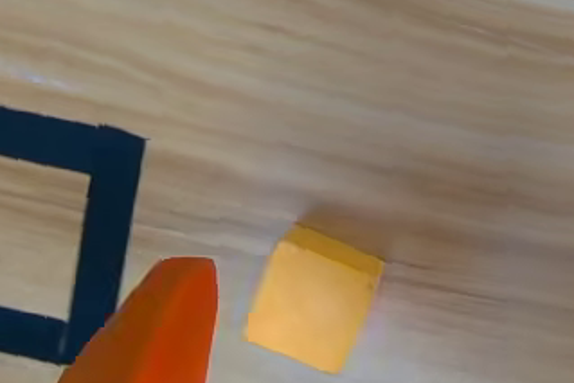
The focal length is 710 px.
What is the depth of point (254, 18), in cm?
27.2
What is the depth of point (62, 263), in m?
0.289
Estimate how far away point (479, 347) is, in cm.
29.1
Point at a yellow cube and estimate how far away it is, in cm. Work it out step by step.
Location: (313, 297)
Edge pixels: (263, 278), (363, 319)
Apparent size = √((363 − 263)² + (319 − 278)²) = 108 px
Actual size ≈ 3.8 cm
Distance = focal length × actual size ÷ apparent size = 710 × 3.8 ÷ 108 = 25.0 cm
